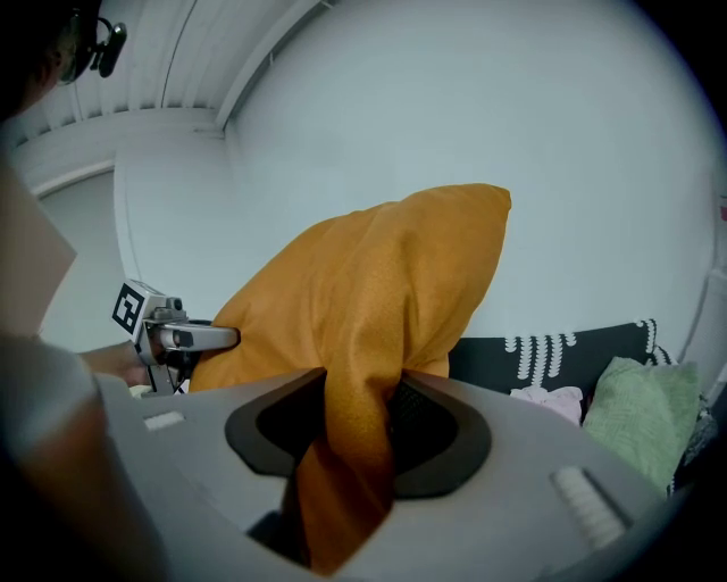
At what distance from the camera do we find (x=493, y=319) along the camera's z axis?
0.682m

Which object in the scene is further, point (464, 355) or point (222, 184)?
point (222, 184)

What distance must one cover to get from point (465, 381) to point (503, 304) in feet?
1.422

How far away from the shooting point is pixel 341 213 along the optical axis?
0.904m

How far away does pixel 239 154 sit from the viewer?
46.34 inches

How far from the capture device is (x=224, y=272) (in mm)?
1227

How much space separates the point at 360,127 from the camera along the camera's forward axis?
66.7 centimetres

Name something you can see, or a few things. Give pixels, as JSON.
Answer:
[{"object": "pillow", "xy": [365, 329]}]

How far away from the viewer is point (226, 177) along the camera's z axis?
119.2 cm

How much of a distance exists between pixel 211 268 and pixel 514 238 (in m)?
1.944

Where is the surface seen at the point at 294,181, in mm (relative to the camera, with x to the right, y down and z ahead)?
(-445, -690, 976)

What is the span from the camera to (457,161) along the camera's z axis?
0.543 meters

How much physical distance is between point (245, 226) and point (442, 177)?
1608mm

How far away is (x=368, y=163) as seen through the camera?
2.389 ft

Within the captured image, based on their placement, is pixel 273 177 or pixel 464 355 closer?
pixel 464 355

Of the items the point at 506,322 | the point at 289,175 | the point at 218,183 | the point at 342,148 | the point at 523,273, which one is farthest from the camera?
the point at 218,183

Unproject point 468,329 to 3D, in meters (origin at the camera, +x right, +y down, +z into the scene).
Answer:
(0.527, 0.210, 0.766)

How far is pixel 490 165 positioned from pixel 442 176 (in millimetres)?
196
